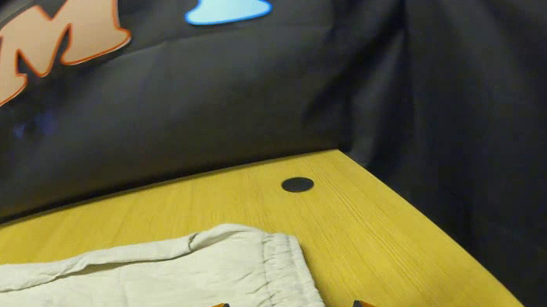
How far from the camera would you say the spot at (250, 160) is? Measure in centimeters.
Somewhere near 54.1 centimeters.
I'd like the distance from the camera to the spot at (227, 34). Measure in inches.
17.6 inches, roughly.
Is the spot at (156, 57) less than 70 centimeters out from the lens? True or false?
True.
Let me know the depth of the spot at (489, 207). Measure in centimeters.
41.5 centimeters, roughly.
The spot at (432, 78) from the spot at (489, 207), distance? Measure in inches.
They're about 15.7 inches apart.
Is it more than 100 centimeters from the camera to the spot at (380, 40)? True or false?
False.
